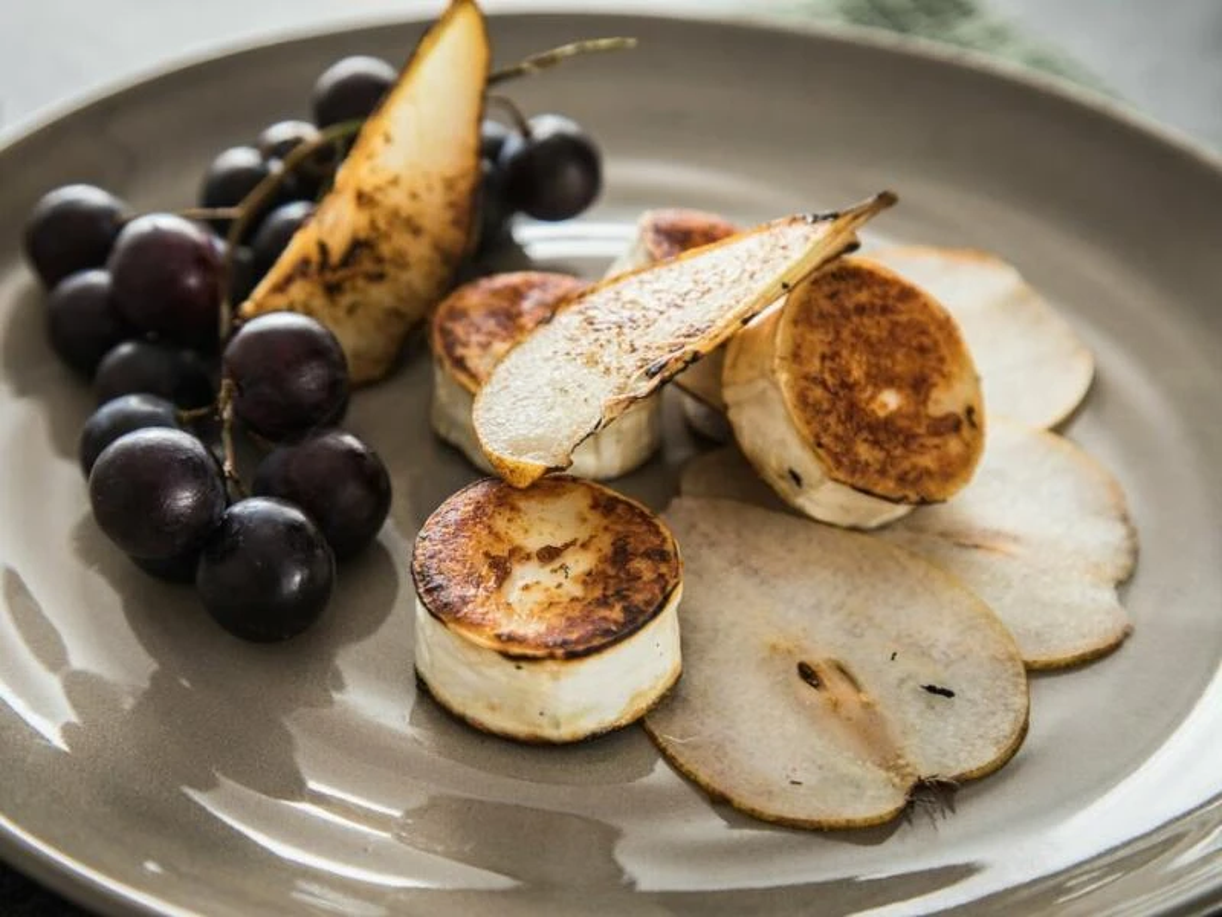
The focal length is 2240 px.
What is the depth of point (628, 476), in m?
0.395
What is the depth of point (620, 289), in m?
0.380
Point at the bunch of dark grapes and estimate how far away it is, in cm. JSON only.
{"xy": [258, 369], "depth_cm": 36.9}
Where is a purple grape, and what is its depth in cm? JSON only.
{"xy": [265, 570], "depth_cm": 34.4}
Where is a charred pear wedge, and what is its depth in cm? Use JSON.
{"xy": [643, 336], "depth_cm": 36.7}
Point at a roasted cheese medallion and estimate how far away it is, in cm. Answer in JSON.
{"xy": [857, 396], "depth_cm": 37.6}
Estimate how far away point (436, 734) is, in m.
0.345
